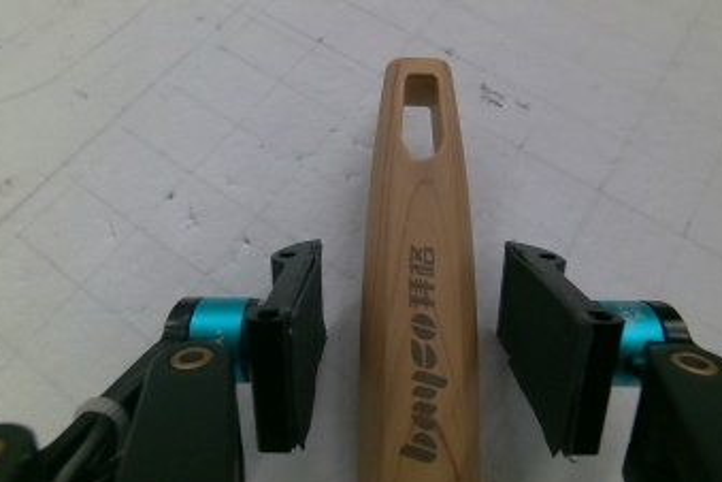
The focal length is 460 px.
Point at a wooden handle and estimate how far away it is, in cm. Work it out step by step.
Location: (420, 333)
Edges: (363, 285), (473, 285)
Apparent span = 473 - 363 = 110 px
Actual span: about 2.2 cm
Distance from the camera = focal length * actual span / apparent span = 460 * 2.2 / 110 = 9.2 cm
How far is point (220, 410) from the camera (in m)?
0.06
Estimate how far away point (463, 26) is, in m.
0.15
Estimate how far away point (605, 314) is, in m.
0.07
